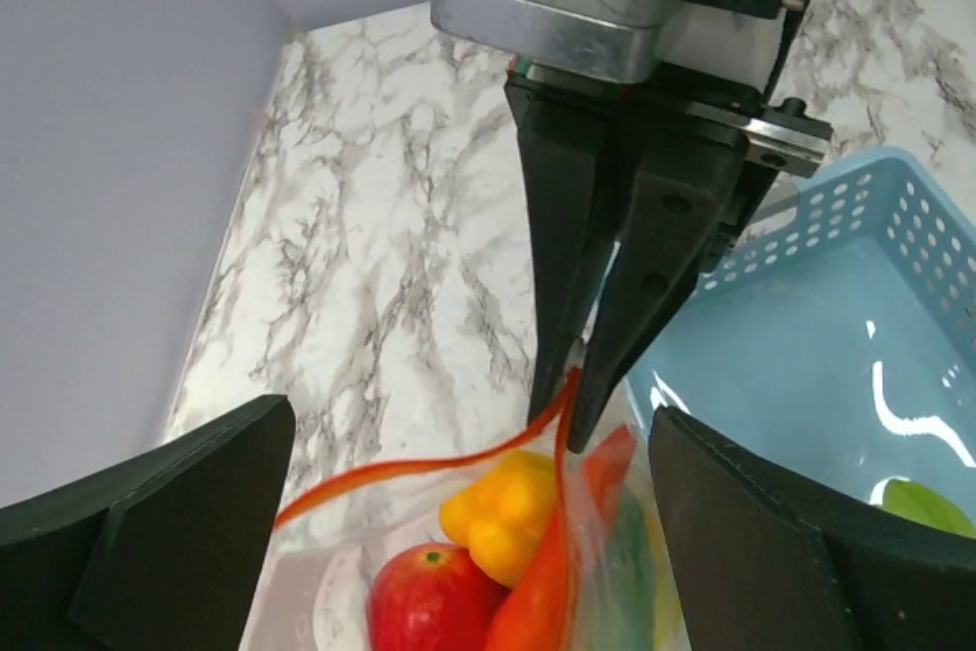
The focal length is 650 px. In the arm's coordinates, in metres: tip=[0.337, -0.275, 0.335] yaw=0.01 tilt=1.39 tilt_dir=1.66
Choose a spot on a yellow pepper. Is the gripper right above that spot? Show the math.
Yellow pepper: pixel (497, 517)
Going straight down, the gripper lands at: (664, 593)
Error right in the picture ≈ -0.059 m
Error up in the picture ≈ 0.023 m
Picture right, in the arm's axes = (cos(yaw), sin(yaw)) = (cos(0.01), sin(0.01)) = (1.000, 0.010)
Picture up, in the arm's axes = (-sin(yaw), cos(yaw)) = (-0.010, 1.000)
Move = error right * picture right + error up * picture up = -0.059 * (1.000, 0.010) + 0.023 * (-0.010, 1.000) = (-0.059, 0.022) m
New position = tip + move = (0.337, -0.275) + (-0.059, 0.022) = (0.278, -0.253) m
Length of the move = sqrt((-0.059)^2 + 0.022^2) = 0.063 m
Lined up (within 0.02 m)? 0.063 >= 0.02, so no
